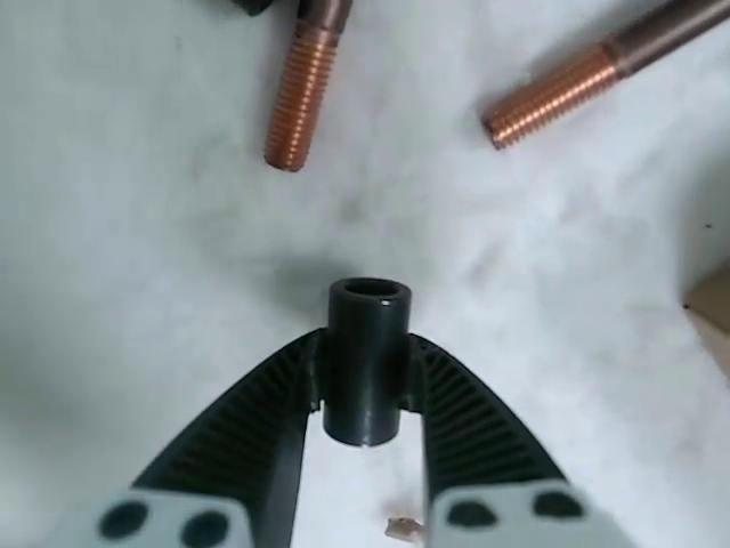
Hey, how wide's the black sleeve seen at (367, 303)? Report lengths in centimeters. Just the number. 2.0
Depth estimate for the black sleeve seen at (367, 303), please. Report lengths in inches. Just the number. 4.5
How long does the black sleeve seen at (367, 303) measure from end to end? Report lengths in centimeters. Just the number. 4.1
